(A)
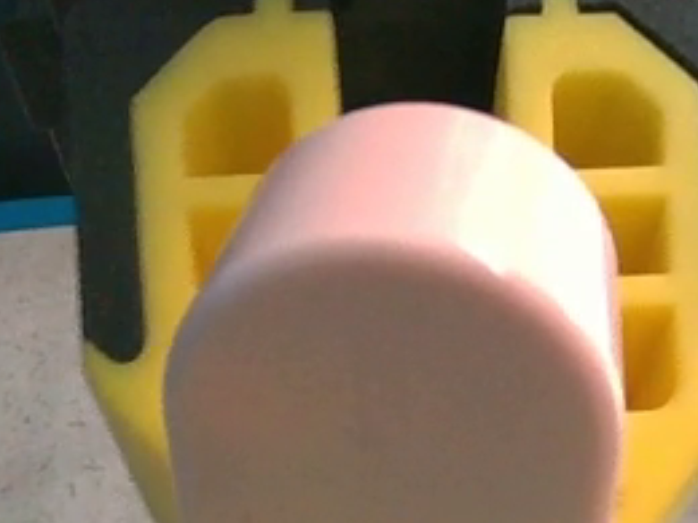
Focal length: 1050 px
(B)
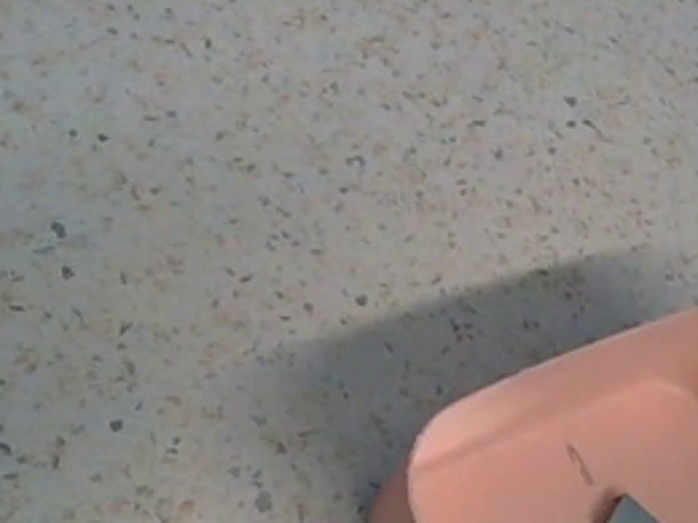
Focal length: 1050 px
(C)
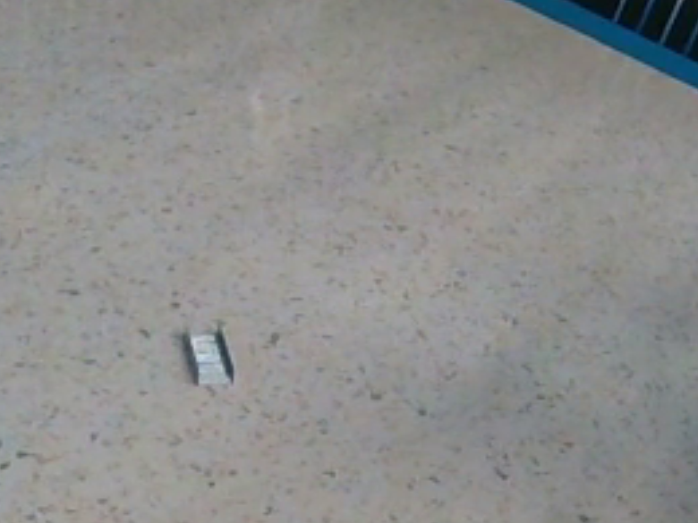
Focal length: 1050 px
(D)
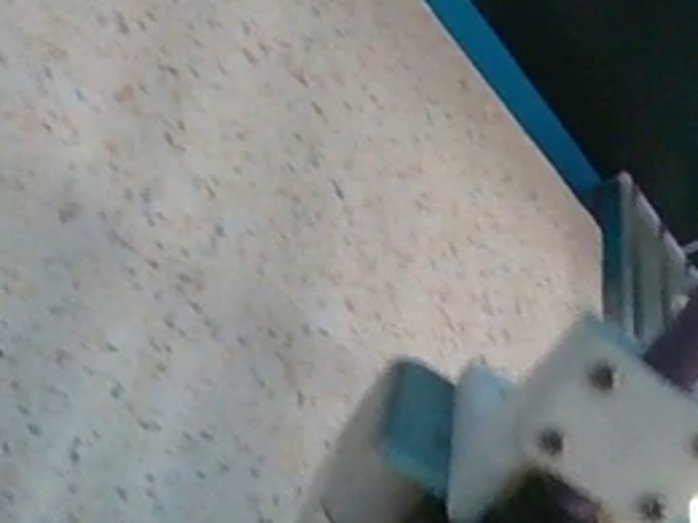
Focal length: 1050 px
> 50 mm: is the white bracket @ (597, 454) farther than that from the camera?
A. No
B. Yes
B. Yes
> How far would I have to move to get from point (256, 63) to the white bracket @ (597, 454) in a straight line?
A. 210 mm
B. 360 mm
A. 210 mm
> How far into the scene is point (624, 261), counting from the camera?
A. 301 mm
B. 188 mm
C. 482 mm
C. 482 mm
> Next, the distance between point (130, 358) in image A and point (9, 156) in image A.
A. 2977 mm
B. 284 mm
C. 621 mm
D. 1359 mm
C. 621 mm
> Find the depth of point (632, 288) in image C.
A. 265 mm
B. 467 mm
B. 467 mm
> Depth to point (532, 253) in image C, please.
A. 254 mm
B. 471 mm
B. 471 mm
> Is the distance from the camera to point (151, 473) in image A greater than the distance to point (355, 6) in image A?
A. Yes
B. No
B. No
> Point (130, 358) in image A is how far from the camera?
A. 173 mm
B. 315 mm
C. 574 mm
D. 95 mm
D. 95 mm
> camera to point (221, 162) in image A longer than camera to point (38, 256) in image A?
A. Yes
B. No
B. No
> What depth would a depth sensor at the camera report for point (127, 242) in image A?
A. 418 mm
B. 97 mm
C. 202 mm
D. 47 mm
B. 97 mm
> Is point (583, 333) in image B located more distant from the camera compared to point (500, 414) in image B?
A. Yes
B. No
A. Yes
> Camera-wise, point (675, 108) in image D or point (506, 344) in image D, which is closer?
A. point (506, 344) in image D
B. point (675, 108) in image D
A. point (506, 344) in image D
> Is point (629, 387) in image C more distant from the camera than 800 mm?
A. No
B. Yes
A. No
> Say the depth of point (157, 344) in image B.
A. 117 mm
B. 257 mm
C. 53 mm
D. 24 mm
B. 257 mm
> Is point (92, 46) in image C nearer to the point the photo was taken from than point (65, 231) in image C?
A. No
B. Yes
A. No
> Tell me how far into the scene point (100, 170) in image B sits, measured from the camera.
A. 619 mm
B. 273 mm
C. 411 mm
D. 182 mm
B. 273 mm
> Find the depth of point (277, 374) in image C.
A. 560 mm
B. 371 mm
B. 371 mm
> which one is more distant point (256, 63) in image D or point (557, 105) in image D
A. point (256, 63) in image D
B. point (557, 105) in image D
B. point (557, 105) in image D
